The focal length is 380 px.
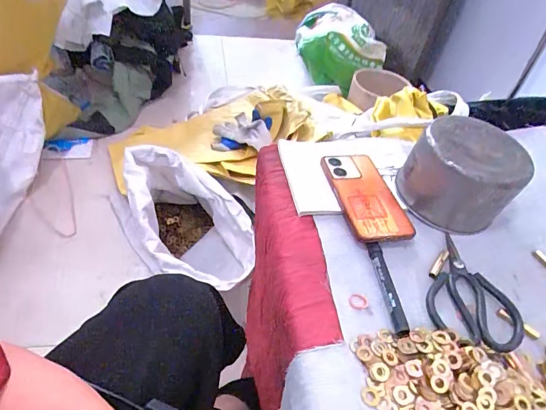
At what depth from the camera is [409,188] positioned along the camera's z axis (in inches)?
20.35

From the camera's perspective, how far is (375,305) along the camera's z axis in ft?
1.377

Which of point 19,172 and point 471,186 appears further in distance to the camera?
point 19,172

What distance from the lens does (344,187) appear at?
521 mm

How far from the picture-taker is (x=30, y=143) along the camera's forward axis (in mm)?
890

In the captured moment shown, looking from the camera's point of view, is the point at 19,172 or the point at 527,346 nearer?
the point at 527,346

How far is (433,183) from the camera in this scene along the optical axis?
491 mm

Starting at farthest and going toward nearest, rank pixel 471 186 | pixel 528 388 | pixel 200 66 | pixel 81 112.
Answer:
pixel 200 66 → pixel 81 112 → pixel 471 186 → pixel 528 388

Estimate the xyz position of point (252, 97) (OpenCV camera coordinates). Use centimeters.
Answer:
(-6.4, -32.4, 116.5)

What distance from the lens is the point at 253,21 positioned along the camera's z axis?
1804mm

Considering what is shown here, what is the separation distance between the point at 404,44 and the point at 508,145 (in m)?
0.992

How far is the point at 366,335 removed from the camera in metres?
0.397

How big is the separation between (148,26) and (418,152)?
75.0 cm

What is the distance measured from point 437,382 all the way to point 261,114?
76.5 centimetres

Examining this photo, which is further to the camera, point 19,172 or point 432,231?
point 19,172

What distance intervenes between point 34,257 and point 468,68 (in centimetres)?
142.6

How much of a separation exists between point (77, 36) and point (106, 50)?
0.071m

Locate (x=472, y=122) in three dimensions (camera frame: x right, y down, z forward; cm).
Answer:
(25.8, -10.7, 51.7)

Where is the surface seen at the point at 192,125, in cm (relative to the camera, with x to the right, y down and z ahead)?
(-23.6, -23.2, 110.8)

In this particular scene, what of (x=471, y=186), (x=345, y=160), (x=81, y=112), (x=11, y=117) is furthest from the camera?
(x=81, y=112)

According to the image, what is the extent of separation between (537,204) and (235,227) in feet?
1.558

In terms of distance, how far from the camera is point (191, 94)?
127.9 centimetres

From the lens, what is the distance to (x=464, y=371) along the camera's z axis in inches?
14.53
